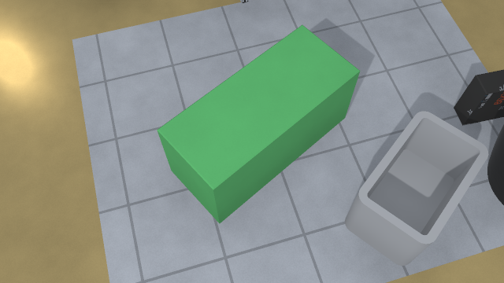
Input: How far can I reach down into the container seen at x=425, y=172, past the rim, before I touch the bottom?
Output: ~4.6 centimeters
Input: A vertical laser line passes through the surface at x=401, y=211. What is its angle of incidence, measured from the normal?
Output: ~0 deg
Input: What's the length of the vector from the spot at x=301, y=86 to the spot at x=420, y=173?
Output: ~11.4 centimeters
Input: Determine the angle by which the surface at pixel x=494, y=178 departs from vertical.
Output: ~13 deg
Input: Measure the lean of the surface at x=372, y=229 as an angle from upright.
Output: ~0 deg
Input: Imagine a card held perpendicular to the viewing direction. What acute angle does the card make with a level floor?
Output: ~29 deg
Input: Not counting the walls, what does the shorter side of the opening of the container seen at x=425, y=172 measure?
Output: ~4.2 centimeters
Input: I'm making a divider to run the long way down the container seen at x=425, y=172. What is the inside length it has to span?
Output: ~7.4 centimeters
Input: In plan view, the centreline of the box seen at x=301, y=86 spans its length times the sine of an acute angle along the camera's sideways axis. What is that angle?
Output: ~48 deg
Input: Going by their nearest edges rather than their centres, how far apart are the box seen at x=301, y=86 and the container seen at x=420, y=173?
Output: ~4.6 centimeters
